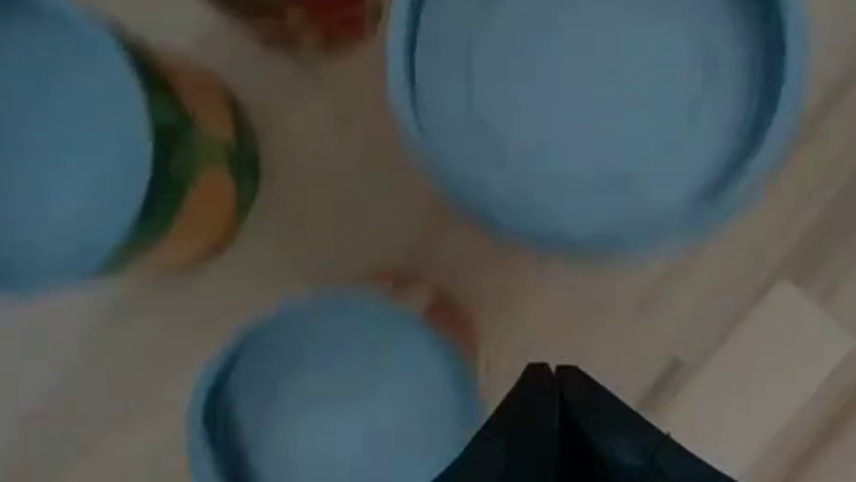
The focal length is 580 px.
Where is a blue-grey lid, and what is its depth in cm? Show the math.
Position in the image: (597, 85)
Opposite edges: (396, 110), (799, 110)
Span in pixels = 799 − 396 = 403 px
Physical span ≈ 6.5 cm
Depth = focal length × physical span / span in pixels = 580 × 6.5 / 403 = 9.4 cm
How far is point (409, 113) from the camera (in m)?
0.090
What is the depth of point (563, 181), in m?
0.096
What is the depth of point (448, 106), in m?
0.094
